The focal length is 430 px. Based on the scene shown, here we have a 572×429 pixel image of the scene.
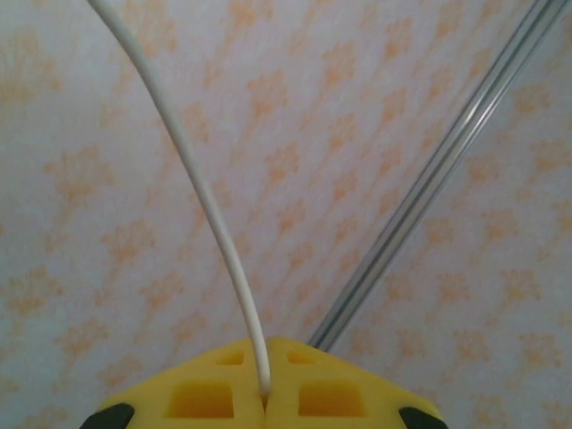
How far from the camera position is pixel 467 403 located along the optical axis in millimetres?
682

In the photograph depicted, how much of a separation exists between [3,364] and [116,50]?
0.309 metres

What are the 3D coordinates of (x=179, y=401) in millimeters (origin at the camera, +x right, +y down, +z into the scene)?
(-18, 31, 70)

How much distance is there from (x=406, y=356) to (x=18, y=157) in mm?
664

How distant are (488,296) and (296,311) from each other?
0.986ft

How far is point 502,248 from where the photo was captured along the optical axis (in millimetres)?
676

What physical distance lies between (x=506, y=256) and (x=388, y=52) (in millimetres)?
375

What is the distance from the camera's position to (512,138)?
2.240ft

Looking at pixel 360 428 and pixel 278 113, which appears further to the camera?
pixel 278 113

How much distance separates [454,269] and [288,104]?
436 millimetres

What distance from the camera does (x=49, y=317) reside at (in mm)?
390

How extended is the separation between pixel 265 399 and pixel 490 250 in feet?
2.289

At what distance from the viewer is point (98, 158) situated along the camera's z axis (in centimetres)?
33.3

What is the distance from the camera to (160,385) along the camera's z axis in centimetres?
7.0

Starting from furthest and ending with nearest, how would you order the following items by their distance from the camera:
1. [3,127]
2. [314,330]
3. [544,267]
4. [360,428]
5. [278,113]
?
[314,330]
[544,267]
[278,113]
[3,127]
[360,428]

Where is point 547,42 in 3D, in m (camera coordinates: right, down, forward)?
(0.401, -0.264, 0.667)

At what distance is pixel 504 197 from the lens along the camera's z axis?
0.682 metres

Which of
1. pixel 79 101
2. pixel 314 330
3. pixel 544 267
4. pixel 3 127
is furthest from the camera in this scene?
pixel 314 330

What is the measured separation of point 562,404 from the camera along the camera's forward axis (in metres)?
0.614

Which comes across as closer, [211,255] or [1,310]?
[1,310]

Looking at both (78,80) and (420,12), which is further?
(420,12)

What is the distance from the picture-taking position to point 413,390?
2.400ft

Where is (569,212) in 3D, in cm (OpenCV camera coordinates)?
(40.4, -0.3, 63.0)
